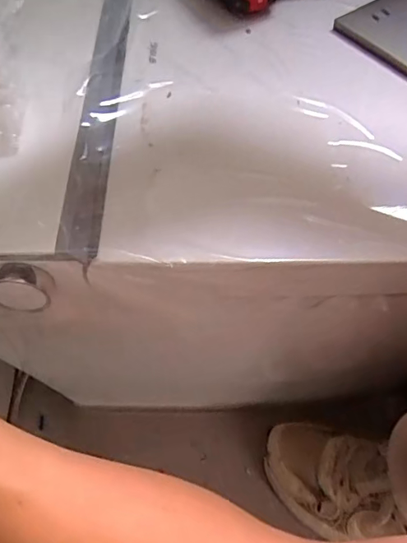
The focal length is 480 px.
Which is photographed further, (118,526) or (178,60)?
(178,60)

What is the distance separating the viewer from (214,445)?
61.5cm

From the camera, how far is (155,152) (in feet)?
1.015

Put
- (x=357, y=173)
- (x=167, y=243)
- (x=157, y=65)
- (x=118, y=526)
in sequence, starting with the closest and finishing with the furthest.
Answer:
(x=118, y=526) → (x=167, y=243) → (x=357, y=173) → (x=157, y=65)

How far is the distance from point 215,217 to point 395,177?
120mm

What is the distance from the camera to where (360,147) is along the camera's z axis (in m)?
0.321

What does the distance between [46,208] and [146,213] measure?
0.191ft

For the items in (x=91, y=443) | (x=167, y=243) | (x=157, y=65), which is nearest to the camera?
(x=167, y=243)

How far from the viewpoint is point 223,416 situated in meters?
0.628

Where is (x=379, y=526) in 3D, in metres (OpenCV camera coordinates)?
(0.175, 0.254, 0.508)

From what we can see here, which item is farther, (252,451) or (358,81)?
(252,451)

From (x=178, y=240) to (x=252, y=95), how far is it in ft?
0.455

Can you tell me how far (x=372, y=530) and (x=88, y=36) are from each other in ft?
1.752

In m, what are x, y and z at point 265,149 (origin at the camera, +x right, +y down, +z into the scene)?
(0.041, -0.083, 0.321)

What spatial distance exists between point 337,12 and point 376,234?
0.219m

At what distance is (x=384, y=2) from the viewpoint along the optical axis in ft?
1.301

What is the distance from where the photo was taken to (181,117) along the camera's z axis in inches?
13.05

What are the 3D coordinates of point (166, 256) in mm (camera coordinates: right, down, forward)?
(-21, -9, 271)

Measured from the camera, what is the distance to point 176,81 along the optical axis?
344 millimetres

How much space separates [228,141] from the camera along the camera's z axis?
32.1cm

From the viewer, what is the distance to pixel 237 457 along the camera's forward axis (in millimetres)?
610

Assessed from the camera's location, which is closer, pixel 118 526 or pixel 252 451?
pixel 118 526

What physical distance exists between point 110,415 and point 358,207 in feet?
1.470
